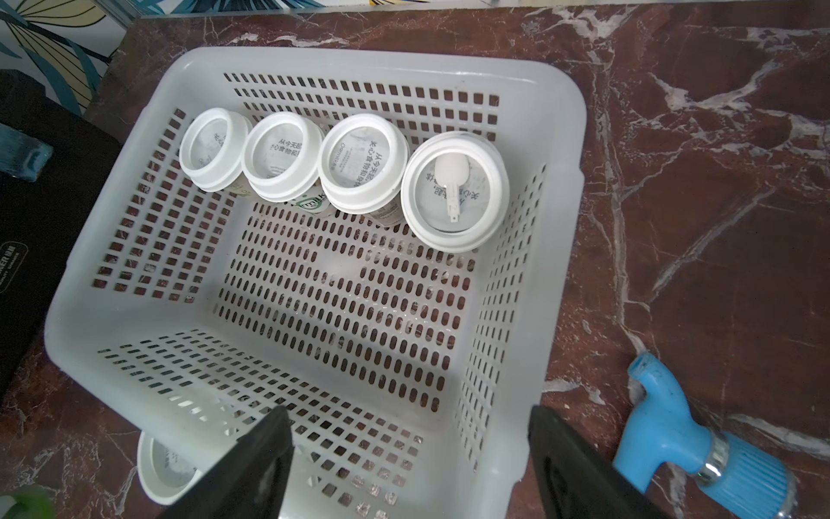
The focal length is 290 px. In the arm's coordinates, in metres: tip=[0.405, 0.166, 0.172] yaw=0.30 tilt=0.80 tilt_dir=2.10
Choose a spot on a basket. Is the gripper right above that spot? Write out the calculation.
Basket: at (226, 309)
Spot straight below the gripper: (452, 383)
Error right in the picture ~ -0.236 m
Error up in the picture ~ 0.063 m
Picture right, in the arm's axes = (cos(yaw), sin(yaw)) = (cos(0.30), sin(0.30)) = (0.955, 0.296)
Picture up, in the arm's axes = (-sin(yaw), cos(yaw)) = (-0.296, 0.955)
Move = error right * picture right + error up * picture up = -0.236 * (0.955, 0.296) + 0.063 * (-0.296, 0.955) = (-0.244, -0.010) m
Goal = tip + move = (0.405, 0.166) + (-0.244, -0.010) = (0.161, 0.156) m
Length of the move = sqrt((-0.244)**2 + (-0.010)**2) = 0.244 m
Lined up (within 0.02 m)? 0.244 >= 0.02, so no
